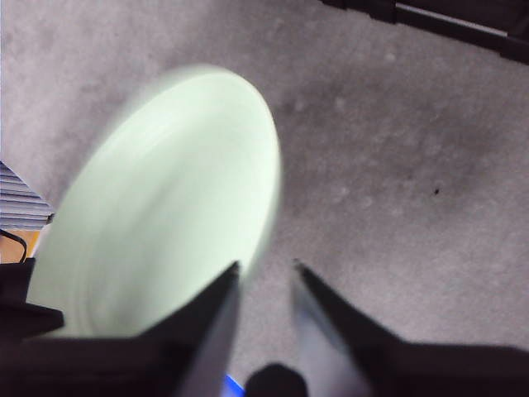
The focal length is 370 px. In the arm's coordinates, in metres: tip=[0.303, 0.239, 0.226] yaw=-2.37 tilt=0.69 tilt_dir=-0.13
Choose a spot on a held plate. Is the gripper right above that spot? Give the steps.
Held plate: pixel (174, 208)
Where the gripper would land: (380, 262)
Error right in the image: about -0.115 m
Error up in the image: about 0.037 m
Image right, in the arm's axes = (cos(yaw), sin(yaw)) = (cos(-2.37), sin(-2.37)) = (-0.717, -0.697)
Image up, in the arm's axes = (-sin(yaw), cos(yaw)) = (0.697, -0.717)
Move = error right * image right + error up * image up = -0.115 * (-0.717, -0.697) + 0.037 * (0.697, -0.717) = (0.108, 0.054) m
New position = tip + move = (0.303, 0.239) + (0.108, 0.054) = (0.411, 0.293) m
Distance to move = sqrt(0.108^2 + 0.054^2) = 0.121 m
Lined up (within 0.02 m)? 0.121 >= 0.02, so no
